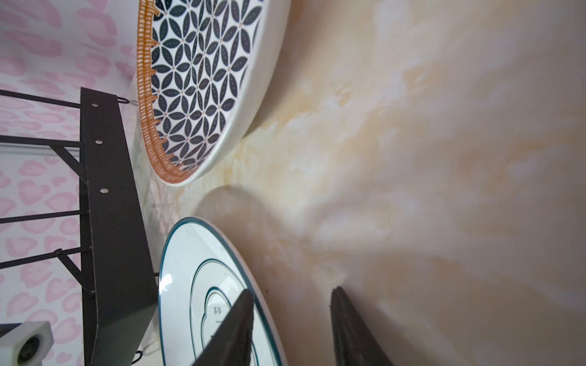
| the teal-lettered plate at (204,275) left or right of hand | left |
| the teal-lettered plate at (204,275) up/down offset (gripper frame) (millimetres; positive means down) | 61 |
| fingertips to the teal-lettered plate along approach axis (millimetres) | 66 |
